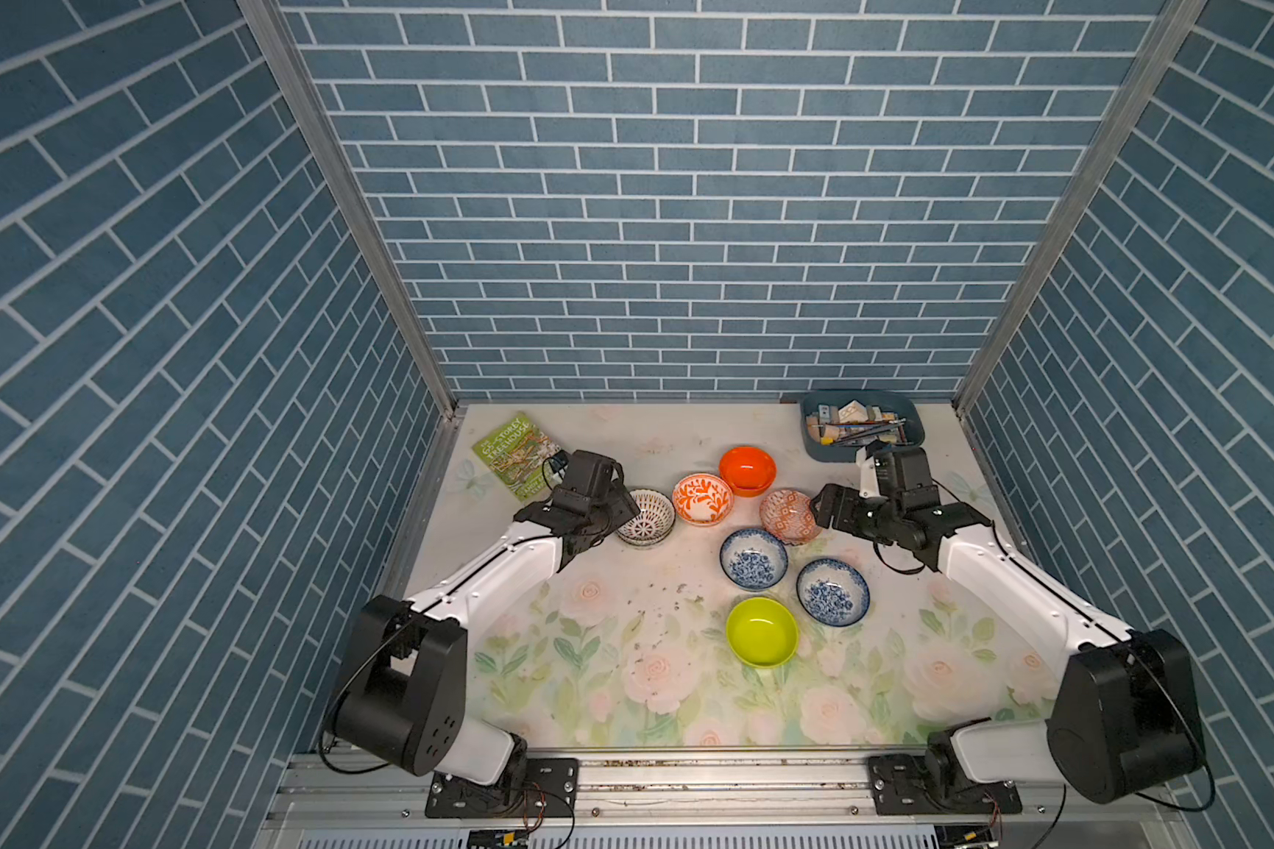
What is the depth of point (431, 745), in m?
0.442
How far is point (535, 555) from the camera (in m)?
0.578
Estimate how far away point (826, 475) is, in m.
1.104
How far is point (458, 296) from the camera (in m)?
1.055
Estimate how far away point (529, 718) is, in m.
0.814
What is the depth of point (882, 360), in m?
1.179
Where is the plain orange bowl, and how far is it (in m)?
(746, 471), 1.085 m
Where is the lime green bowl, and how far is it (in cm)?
(764, 633), 89.3 cm
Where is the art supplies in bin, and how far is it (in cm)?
(854, 423), 116.8 cm
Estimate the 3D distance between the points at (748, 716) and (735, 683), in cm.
5.1
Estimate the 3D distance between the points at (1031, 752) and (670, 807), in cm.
45.9
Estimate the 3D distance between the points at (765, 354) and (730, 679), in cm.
65.6
